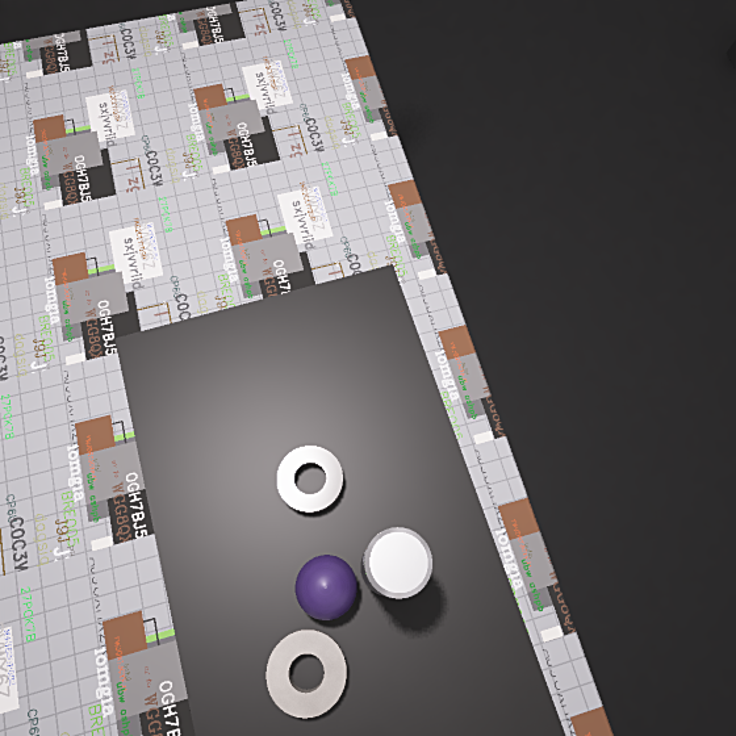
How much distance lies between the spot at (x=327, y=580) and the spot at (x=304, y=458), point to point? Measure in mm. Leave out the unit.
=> 124
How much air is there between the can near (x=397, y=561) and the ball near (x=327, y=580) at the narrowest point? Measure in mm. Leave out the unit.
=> 7
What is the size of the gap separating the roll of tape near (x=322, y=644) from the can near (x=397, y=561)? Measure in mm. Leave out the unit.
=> 55
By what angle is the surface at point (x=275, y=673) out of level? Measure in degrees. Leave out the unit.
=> 0
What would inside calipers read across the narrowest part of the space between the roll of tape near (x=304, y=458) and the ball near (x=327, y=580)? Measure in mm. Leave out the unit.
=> 42
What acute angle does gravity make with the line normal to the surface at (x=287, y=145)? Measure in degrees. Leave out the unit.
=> 0
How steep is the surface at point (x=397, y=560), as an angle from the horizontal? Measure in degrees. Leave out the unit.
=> 0
